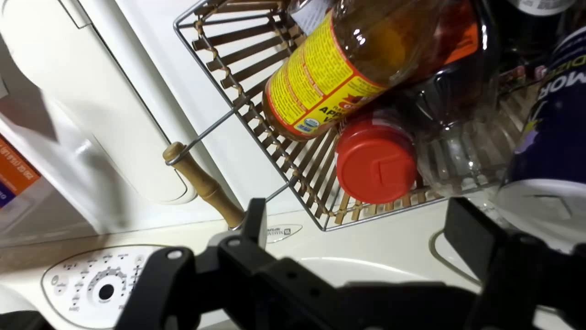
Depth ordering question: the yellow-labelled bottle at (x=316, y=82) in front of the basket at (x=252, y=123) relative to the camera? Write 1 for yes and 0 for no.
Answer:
1
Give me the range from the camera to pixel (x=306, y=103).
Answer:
0.263 m
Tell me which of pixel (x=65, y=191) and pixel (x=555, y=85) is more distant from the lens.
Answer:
pixel (x=65, y=191)
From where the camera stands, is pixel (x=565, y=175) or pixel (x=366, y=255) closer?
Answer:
pixel (x=565, y=175)
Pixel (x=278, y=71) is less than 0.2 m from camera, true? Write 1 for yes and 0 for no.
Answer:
0
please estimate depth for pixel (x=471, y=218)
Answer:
0.136 m
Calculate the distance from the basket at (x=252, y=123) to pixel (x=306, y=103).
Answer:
0.078 m
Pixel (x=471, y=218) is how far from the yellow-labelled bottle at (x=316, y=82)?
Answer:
0.147 m
